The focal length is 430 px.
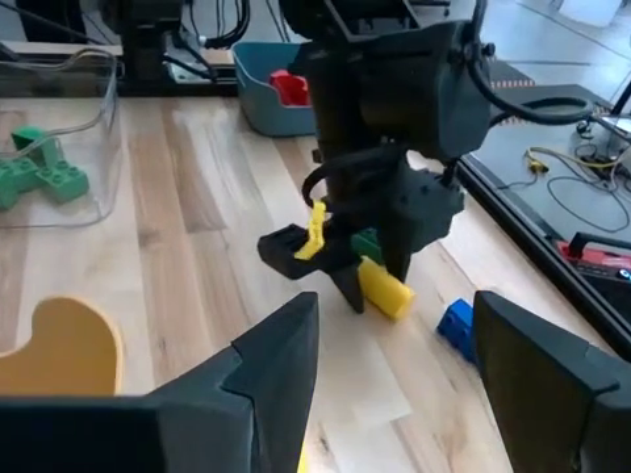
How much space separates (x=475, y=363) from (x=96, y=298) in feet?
1.06

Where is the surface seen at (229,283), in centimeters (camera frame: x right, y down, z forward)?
(-7.7, 4.2, 39.4)

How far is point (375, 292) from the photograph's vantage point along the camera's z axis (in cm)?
38.6

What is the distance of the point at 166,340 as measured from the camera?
1.123 feet

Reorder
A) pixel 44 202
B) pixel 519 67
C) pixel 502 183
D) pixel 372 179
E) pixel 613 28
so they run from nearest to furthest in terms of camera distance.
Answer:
pixel 372 179 → pixel 44 202 → pixel 502 183 → pixel 519 67 → pixel 613 28

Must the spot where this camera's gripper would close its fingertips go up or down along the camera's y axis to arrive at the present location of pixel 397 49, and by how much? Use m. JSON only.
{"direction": "up", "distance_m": 0.132}

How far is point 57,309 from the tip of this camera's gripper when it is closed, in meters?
0.19

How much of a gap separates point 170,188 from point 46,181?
0.11 metres

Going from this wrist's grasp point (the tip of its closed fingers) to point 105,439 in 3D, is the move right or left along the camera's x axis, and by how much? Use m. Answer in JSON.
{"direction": "left", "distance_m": 0.037}

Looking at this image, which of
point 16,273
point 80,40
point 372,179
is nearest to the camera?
point 372,179

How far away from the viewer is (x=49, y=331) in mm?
229

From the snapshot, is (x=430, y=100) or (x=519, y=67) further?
(x=519, y=67)

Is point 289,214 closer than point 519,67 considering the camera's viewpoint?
Yes

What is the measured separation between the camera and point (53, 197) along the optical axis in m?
0.44

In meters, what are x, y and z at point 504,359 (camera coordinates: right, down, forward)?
(0.038, 0.025, 0.082)

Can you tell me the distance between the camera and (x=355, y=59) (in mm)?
274

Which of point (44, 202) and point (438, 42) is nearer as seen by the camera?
point (438, 42)

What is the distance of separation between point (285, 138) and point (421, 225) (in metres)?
0.34

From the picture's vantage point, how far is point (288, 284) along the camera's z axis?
15.80 inches

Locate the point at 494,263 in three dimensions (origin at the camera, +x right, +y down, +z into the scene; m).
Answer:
(0.202, 0.030, 0.462)

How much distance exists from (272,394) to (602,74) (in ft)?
17.14

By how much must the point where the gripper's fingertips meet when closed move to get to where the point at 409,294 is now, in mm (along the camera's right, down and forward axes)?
(65, 33, 269)

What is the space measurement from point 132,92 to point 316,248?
0.45m

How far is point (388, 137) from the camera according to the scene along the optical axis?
0.938ft

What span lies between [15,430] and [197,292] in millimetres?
353

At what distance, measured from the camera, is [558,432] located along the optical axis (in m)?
0.06

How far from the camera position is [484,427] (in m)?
0.32
